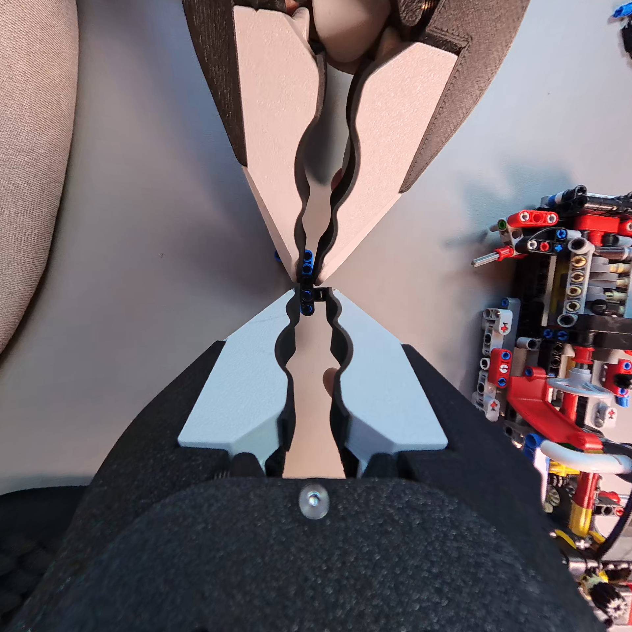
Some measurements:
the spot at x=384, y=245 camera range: 6.7 in
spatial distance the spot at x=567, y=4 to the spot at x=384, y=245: 7.4 in
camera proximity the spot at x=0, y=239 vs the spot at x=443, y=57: the spot at x=443, y=57
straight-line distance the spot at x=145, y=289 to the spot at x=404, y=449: 6.5 in
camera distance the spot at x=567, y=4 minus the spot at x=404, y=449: 4.1 in
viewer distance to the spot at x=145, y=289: 6.4 in
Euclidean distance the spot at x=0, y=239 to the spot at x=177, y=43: 5.6 in
